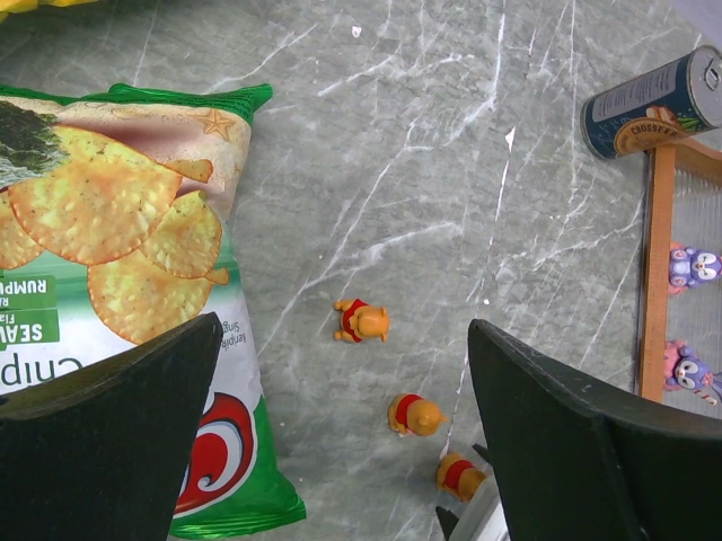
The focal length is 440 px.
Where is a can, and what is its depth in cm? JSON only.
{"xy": [672, 102], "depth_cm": 38.9}
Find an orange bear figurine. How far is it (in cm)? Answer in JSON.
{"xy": [364, 321], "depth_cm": 30.3}
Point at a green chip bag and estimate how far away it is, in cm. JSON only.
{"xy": [119, 179], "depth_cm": 20.3}
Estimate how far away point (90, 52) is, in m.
0.278
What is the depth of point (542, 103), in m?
0.448
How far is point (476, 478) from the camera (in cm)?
33.5
